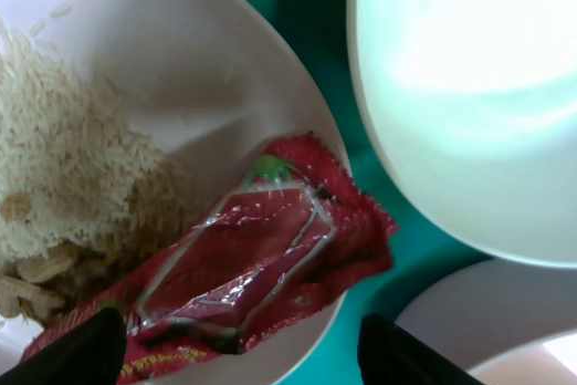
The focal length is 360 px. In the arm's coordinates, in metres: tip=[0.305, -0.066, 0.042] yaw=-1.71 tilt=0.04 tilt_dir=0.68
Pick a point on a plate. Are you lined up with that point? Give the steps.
Plate: pixel (213, 76)
Going straight down, the gripper lands at: (241, 299)
Gap right in the image ≈ -0.010 m
Gap up in the image ≈ 0.059 m
Image right, in the arm's axes = (cos(yaw), sin(yaw)) = (cos(-1.71), sin(-1.71)) = (-0.139, -0.990)
Image up, in the arm's axes = (-sin(yaw), cos(yaw)) = (0.990, -0.139)
Move = gap right * image right + gap up * image up = -0.010 * (-0.139, -0.990) + 0.059 * (0.990, -0.139) = (0.060, 0.002) m
New position = tip + move = (0.305, -0.066) + (0.060, 0.002) = (0.365, -0.064) m
Length of the move = sqrt(0.060^2 + 0.002^2) = 0.060 m
Lined up (within 0.02 m)? 0.060 >= 0.02, so no
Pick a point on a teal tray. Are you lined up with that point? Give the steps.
Teal tray: pixel (306, 20)
Going straight down, the gripper lands at: (241, 299)
Gap right in the image ≈ 0.017 m
Gap up in the image ≈ 0.075 m
Image right, in the arm's axes = (cos(yaw), sin(yaw)) = (cos(-1.71), sin(-1.71)) = (-0.139, -0.990)
Image up, in the arm's axes = (-sin(yaw), cos(yaw)) = (0.990, -0.139)
Move = gap right * image right + gap up * image up = 0.017 * (-0.139, -0.990) + 0.075 * (0.990, -0.139) = (0.072, -0.027) m
New position = tip + move = (0.305, -0.066) + (0.072, -0.027) = (0.377, -0.093) m
Length of the move = sqrt(0.072^2 + (-0.027)^2) = 0.077 m
Lined up (within 0.02 m)? 0.077 >= 0.02, so no
